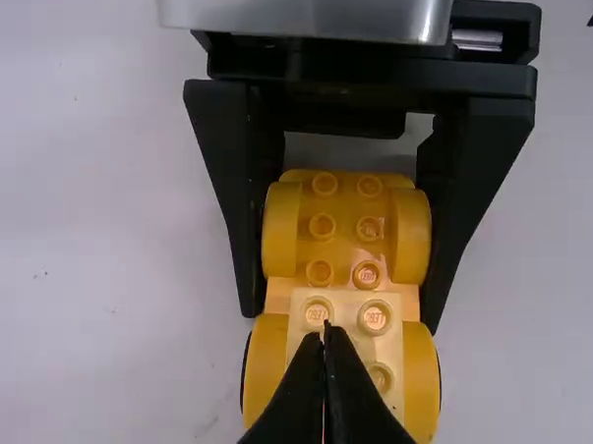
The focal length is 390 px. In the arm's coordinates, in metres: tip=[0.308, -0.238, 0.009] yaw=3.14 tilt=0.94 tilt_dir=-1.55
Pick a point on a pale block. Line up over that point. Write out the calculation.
Pale block: at (347, 315)
Spot straight below the gripper: (330, 369)
Error right in the image ≈ 0.007 m
Error up in the image ≈ 0.012 m
Image right, in the arm's axes = (cos(yaw), sin(yaw)) = (cos(3.14), sin(3.14)) = (-1.000, 0.002)
Image up, in the arm's axes = (-sin(yaw), cos(yaw)) = (-0.002, -1.000)
Move = error right × image right + error up × image up = 0.007 × (-1.000, 0.002) + 0.012 × (-0.002, -1.000) = (-0.007, -0.012) m
Target = tip + move = (0.308, -0.238) + (-0.007, -0.012) = (0.301, -0.250) m
Distance to move = √((-0.007)² + (-0.012)²) = 0.014 m
Already lined up (within 0.02 m)? 0.014 < 0.02, so yes
